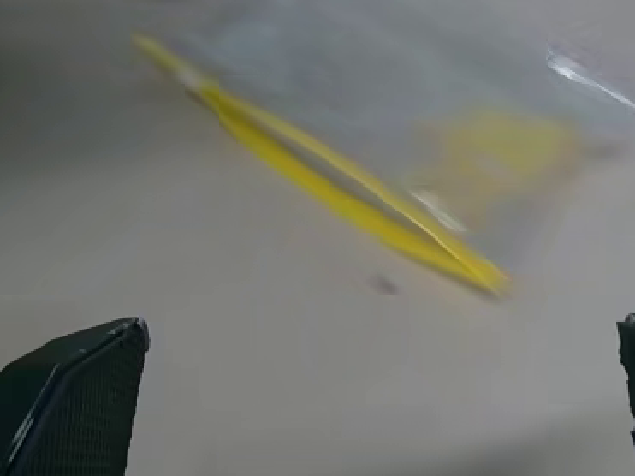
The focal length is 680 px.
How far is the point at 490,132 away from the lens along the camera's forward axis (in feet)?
1.075

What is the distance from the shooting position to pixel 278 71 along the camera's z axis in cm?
34.0

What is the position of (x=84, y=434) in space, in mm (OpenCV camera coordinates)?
(-26, 22, 76)

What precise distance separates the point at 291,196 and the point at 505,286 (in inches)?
3.73

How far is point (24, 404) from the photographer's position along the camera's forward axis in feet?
0.222

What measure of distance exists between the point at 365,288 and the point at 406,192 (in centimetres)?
5.7

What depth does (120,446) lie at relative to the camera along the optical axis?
88 mm

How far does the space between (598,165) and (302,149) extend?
0.141 meters

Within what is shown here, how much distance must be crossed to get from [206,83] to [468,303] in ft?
0.541

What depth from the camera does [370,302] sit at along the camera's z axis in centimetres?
25.2

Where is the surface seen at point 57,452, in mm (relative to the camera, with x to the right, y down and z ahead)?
(-27, 22, 68)

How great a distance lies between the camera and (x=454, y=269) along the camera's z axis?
26.8cm

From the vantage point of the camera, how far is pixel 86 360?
3.08 inches

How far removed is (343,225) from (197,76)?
0.112 metres

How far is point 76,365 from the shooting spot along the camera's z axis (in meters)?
0.075

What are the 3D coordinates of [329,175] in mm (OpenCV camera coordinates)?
(5, -27, 296)

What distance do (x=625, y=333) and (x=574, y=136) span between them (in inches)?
10.11

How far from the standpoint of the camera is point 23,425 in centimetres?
6.5
